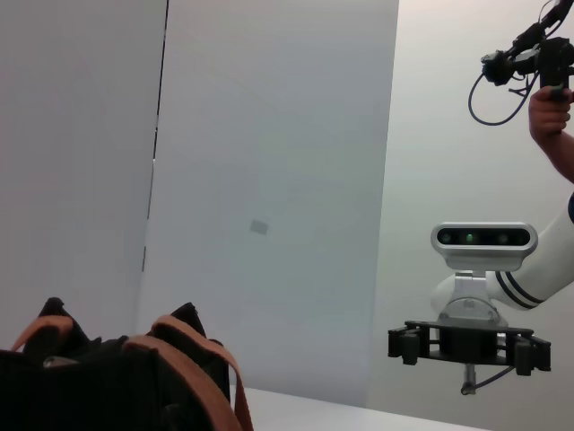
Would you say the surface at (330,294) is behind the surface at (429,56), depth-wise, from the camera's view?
no

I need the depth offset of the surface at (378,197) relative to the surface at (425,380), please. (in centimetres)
-53.0 cm

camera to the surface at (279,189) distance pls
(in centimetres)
91.8 cm

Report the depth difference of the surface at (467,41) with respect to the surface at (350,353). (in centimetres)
54.7 cm

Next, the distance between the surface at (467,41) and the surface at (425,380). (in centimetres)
88.8 cm

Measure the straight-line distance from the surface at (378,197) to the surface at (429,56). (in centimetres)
70.2 cm

